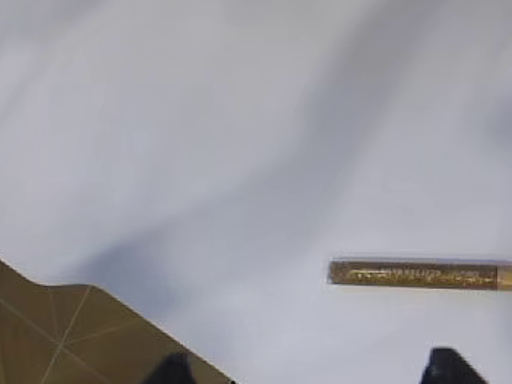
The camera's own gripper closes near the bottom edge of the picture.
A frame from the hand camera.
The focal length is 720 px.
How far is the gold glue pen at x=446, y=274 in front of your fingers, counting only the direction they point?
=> 9.6 in.
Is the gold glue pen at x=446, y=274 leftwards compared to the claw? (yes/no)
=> No.
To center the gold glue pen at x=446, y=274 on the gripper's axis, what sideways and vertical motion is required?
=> Right by 3.3 in and down by 4.7 in.
